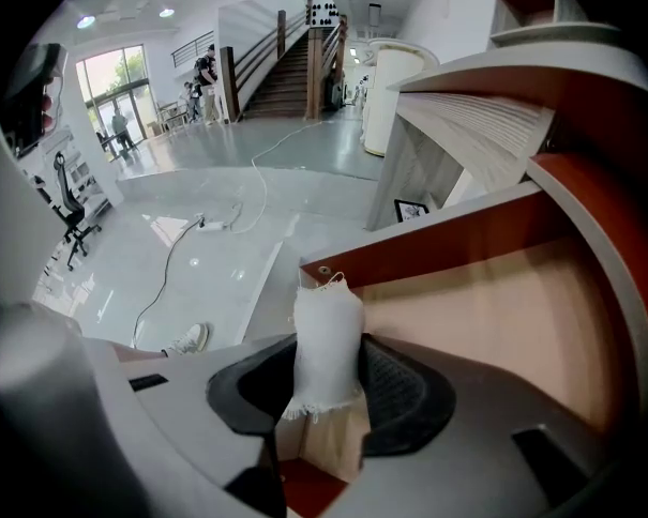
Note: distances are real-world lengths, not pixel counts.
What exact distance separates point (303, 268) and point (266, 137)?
1650 millimetres

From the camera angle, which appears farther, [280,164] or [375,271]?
[280,164]

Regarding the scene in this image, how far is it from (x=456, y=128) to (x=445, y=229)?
153 millimetres

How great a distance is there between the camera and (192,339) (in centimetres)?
49.8

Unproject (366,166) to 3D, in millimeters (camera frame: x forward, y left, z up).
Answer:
(883, -259, 568)

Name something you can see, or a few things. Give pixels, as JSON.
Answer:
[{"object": "open desk drawer", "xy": [491, 303]}]

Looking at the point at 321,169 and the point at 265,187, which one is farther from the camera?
the point at 265,187

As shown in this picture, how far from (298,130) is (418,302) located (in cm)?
192.7

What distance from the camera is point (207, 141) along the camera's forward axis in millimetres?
1328

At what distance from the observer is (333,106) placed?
2.556 metres

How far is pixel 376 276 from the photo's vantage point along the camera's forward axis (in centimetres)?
14.2

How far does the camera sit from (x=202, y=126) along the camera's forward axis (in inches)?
84.21

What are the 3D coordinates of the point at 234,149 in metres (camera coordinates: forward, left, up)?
(1.067, 0.740, 0.885)

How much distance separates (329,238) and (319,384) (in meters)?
0.841

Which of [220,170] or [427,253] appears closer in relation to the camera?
[427,253]

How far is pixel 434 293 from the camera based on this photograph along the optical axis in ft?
0.368

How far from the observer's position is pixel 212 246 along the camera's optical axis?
2.714ft

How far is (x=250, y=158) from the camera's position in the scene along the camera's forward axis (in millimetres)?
919
